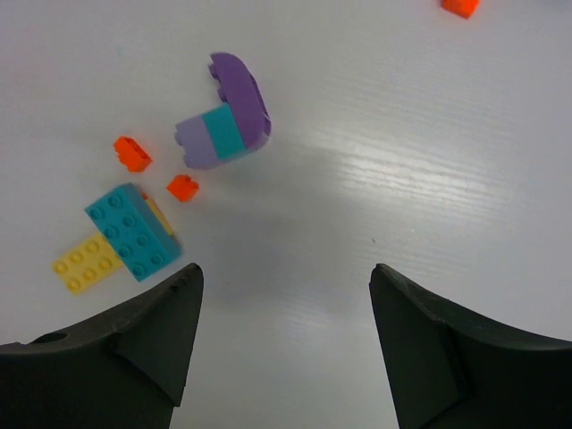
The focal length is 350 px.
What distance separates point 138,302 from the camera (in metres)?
0.10

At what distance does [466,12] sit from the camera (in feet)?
0.74

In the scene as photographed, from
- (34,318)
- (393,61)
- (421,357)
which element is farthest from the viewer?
(34,318)

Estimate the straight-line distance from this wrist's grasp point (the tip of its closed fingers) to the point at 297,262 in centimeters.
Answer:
11.5

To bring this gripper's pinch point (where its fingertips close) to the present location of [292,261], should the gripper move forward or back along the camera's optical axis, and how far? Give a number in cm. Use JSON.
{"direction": "forward", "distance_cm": 11.5}

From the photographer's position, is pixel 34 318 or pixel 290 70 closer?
pixel 290 70

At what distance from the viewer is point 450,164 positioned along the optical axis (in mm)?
246

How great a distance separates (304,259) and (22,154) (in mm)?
232

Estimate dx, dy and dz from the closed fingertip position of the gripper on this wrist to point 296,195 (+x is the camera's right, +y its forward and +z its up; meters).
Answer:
(0.006, 0.108, 0.039)

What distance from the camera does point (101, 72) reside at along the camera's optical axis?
0.26 metres

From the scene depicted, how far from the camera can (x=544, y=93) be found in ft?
0.77

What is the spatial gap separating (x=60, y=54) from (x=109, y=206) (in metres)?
0.12

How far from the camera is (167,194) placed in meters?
0.26

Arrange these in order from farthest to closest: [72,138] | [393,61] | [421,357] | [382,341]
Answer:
[72,138]
[393,61]
[382,341]
[421,357]

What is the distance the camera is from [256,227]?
262 mm

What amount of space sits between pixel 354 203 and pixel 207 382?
0.606ft

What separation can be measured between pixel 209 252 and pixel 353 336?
127 mm

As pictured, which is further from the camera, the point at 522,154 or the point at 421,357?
the point at 522,154

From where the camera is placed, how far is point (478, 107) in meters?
0.24

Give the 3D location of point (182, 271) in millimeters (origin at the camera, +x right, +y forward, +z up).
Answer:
(-41, 134, -21)

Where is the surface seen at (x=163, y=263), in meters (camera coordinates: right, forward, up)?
(-0.088, 0.243, -0.032)

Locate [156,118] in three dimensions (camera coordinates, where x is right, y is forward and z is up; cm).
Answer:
(-9.8, 25.7, 7.2)

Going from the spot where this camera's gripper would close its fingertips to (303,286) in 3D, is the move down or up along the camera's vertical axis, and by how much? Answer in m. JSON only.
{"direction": "down", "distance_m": 0.029}

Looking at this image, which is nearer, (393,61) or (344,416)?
(393,61)

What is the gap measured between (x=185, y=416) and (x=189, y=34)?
11.74 inches

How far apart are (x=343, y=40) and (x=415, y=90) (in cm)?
6.0

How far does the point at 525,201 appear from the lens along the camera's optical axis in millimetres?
245
